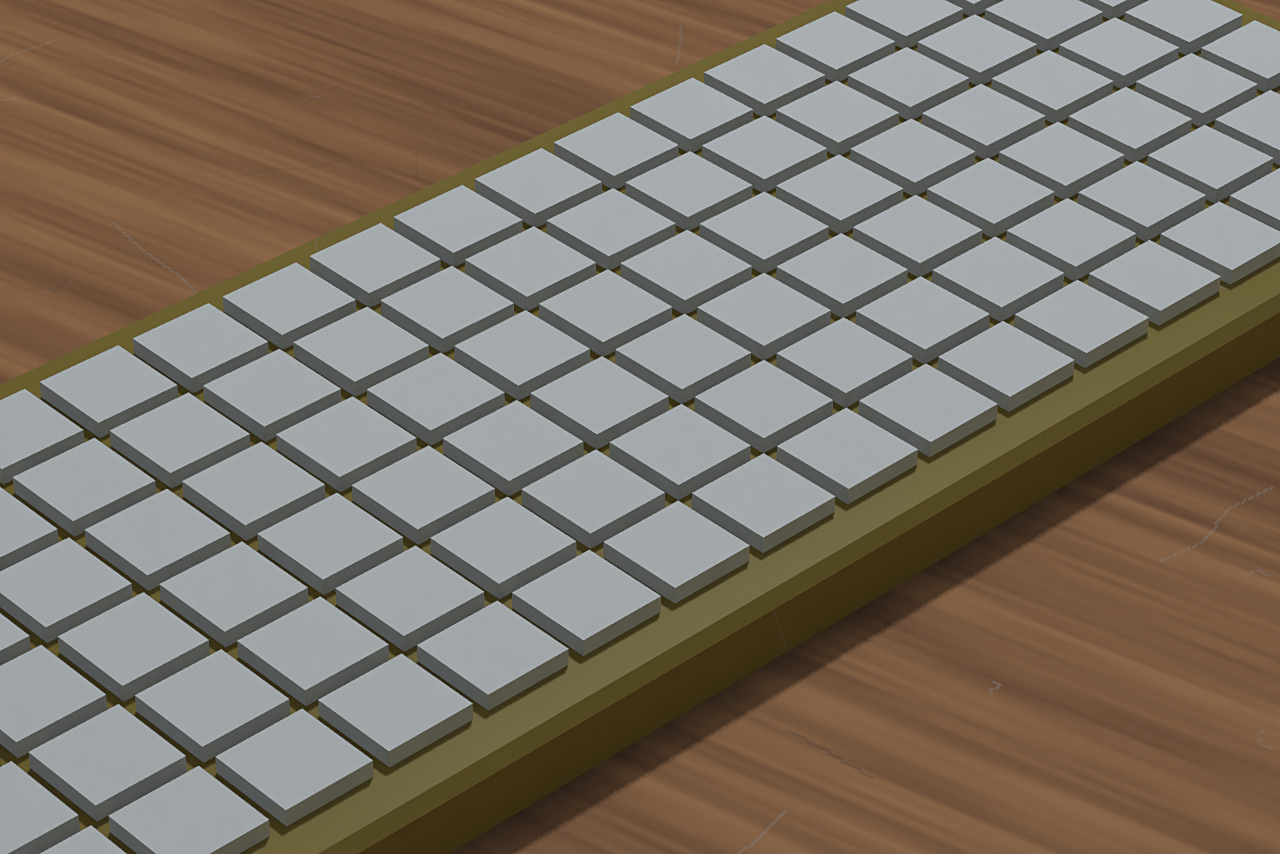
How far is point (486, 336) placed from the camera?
629 millimetres

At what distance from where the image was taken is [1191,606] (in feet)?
1.961

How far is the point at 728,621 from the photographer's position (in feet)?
1.876

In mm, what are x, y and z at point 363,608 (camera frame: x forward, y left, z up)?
(568, 42, -27)

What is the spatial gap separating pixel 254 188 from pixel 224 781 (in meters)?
0.187

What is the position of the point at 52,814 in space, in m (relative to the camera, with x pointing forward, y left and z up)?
(0.528, 0.083, -0.054)

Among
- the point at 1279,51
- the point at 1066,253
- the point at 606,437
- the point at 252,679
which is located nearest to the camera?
the point at 252,679

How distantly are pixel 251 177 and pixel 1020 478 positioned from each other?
172 mm

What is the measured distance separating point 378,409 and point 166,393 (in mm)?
35

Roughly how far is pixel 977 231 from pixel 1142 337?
0.039 metres

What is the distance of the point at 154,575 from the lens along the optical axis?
0.575m

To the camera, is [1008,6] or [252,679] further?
[1008,6]

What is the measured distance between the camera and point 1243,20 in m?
0.727

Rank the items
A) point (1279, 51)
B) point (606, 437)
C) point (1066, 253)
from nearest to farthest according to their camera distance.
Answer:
point (606, 437), point (1066, 253), point (1279, 51)

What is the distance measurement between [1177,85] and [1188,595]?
136 mm

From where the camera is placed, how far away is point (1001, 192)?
2.193 feet

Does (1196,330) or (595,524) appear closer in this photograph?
(595,524)

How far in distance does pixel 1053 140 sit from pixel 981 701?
0.471ft

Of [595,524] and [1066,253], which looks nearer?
[595,524]

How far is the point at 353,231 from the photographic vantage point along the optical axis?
661 mm

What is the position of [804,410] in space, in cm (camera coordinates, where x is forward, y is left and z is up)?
(61.2, -2.7, 0.3)

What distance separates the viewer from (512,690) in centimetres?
55.5

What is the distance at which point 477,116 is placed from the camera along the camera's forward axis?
2.370ft
